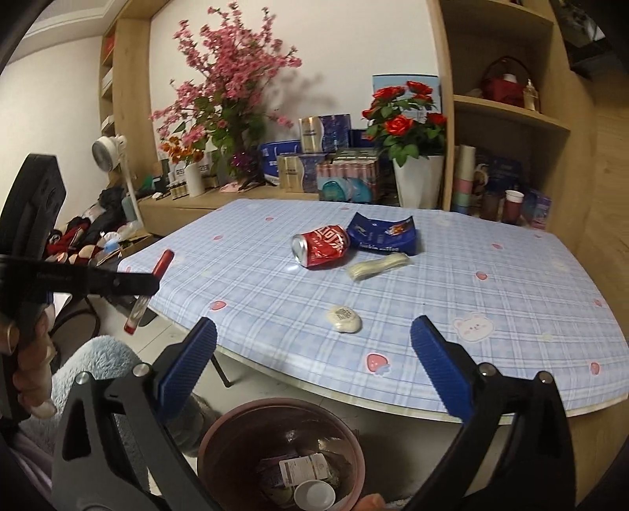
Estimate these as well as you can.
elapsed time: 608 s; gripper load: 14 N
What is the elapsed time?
608 s

What is the distance between the camera and the point at (136, 313)?
approximately 15.1cm

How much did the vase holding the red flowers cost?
Can't tell from the photo.

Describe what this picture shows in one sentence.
A gripper with two blue-padded jaws faces a table with a checked cloth and a few bits of litter on it, with a waste bin below and flowers, boxes and shelves behind.

Estimate the camera's range to the blue packet at (383, 233).
approximately 51.9cm

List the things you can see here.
A table with a checked cloth, a red can, a blue wrapper, a small whitish round item, a bin with trash, pink and red flowers, boxes, a fan, shelves and gripper jaws.

How much distance lies between the blue packet at (383, 233) and the crushed red can at (320, 247), point to point?
approximately 16.1cm

